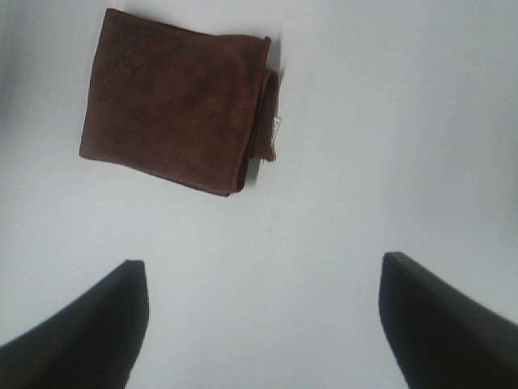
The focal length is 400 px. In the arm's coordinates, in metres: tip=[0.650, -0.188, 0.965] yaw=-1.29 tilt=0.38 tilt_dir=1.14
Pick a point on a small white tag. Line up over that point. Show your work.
Small white tag: pixel (277, 128)
Spot straight below the gripper: (331, 188)
Offset right in the picture ≈ -0.048 m
Offset up in the picture ≈ 0.048 m
Picture right, in the arm's axes = (cos(yaw), sin(yaw)) = (cos(-1.29), sin(-1.29)) = (0.277, -0.961)
Picture up, in the arm's axes = (-sin(yaw), cos(yaw)) = (0.961, 0.277)
Move = offset right × picture right + offset up × picture up = -0.048 × (0.277, -0.961) + 0.048 × (0.961, 0.277) = (0.033, 0.059) m
Target = tip + move = (0.650, -0.188) + (0.033, 0.059) = (0.683, -0.129) m
Distance to move = √(0.033² + 0.059²) = 0.068 m
Lined up before moving (within 0.02 m)? 0.068 ≥ 0.02, so no
